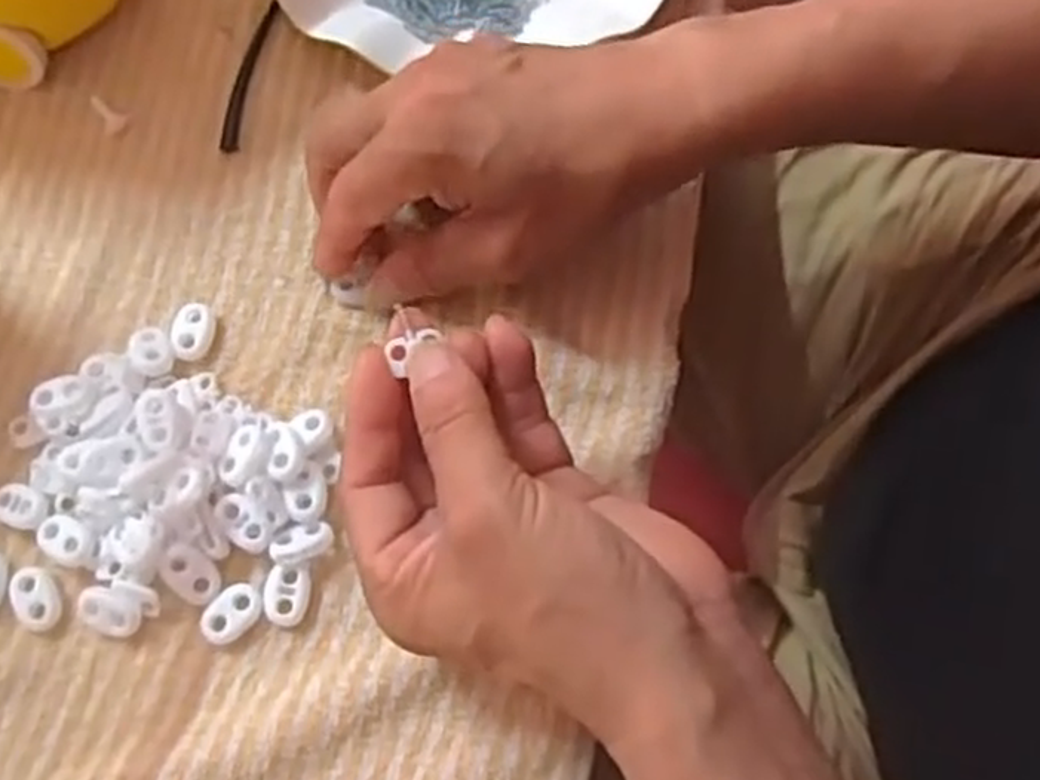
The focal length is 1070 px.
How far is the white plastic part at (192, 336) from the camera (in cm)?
39.3
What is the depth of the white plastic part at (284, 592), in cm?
36.2
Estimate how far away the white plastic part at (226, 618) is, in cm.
36.2
